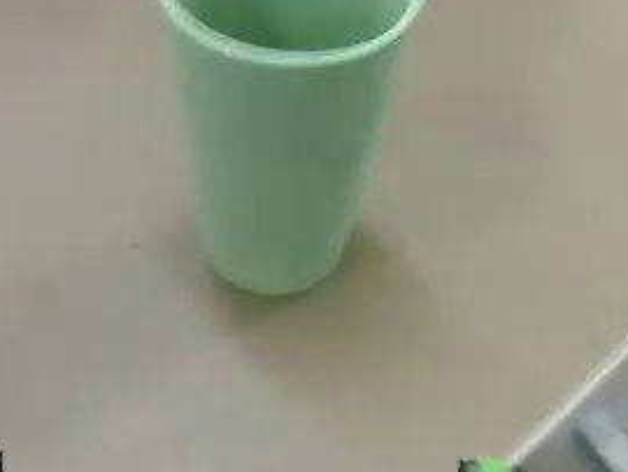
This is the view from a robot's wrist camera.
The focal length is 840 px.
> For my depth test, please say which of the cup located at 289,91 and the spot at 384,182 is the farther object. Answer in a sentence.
Of the cup located at 289,91 and the spot at 384,182, the camera is farther from the spot at 384,182.
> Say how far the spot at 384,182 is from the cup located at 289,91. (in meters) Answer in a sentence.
Measured in 3D, the distance from the spot at 384,182 to the cup located at 289,91 is 0.177 m.
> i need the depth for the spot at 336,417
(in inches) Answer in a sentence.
Seen from the camera, the spot at 336,417 lies at a depth of 13.8 in.
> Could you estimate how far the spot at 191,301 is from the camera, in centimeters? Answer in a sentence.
The spot at 191,301 lies at roughly 37.5 cm from the camera.
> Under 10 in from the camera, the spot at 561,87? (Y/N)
N
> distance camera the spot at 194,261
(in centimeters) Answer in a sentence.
The spot at 194,261 appears at a camera distance of 38.7 cm.
